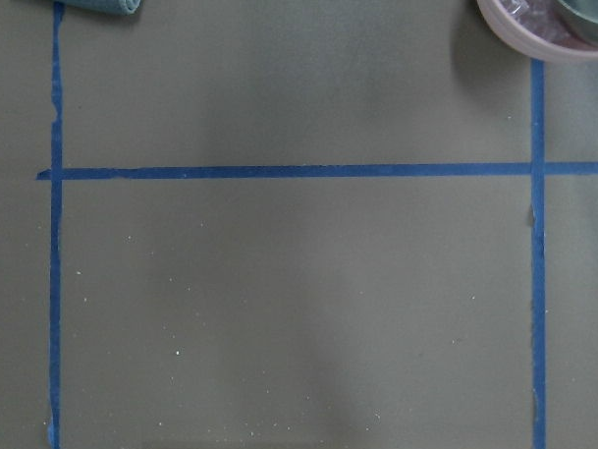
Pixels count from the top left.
distance from camera to pixel (x=414, y=43) (inches)? Digits only.

14.6

Give the 3D distance separating pixel (x=302, y=321) and pixel (x=7, y=164). (Unit: inches) Digits only.

11.4

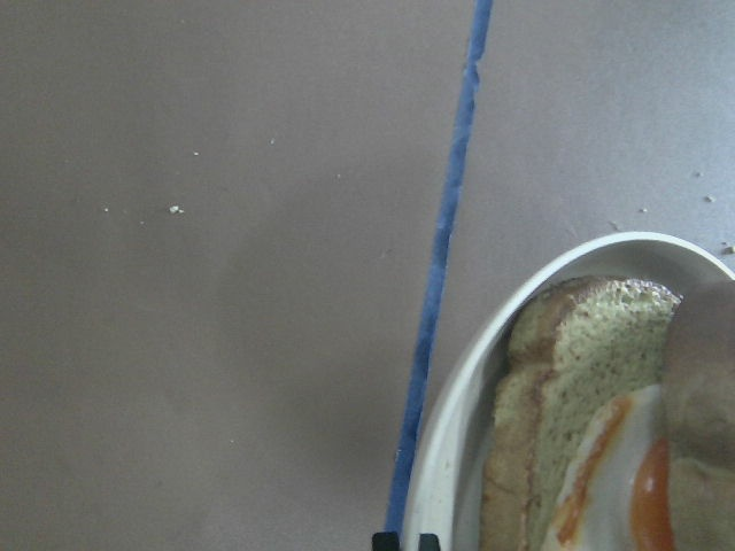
distance from camera to pixel (x=319, y=309) (inches)? Digits only.

9.6

Give the 3D distance separating pixel (x=225, y=313) and pixel (x=122, y=203). (Unit: inches) Digits only.

2.4

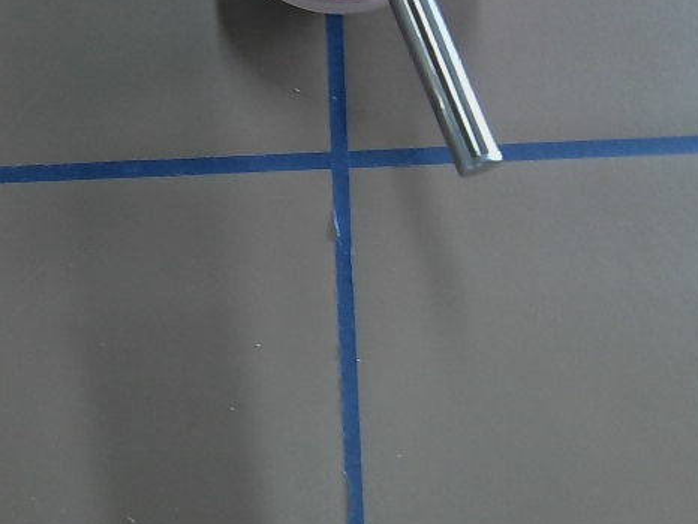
distance from camera to pixel (x=492, y=473) (inches)? Digits only.

15.8

Give the 3D distance separating pixel (x=238, y=135) and pixel (x=162, y=201). (Unit: inches) Digits only.

2.3

